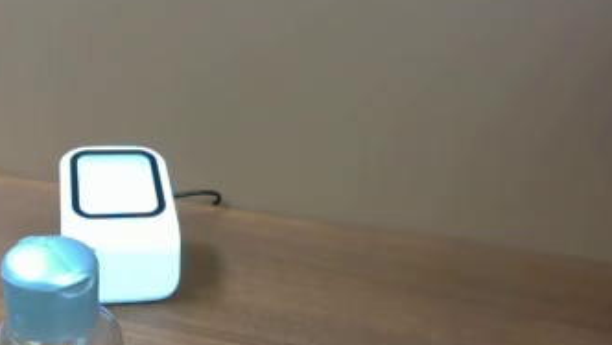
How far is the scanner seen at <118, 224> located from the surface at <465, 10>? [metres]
0.353 metres

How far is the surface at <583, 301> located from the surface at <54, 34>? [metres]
0.555 metres

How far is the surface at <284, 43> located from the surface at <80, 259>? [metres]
0.430 metres

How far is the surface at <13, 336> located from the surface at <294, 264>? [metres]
0.371 metres

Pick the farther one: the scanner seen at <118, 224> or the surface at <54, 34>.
The surface at <54, 34>

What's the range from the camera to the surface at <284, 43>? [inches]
23.0 inches

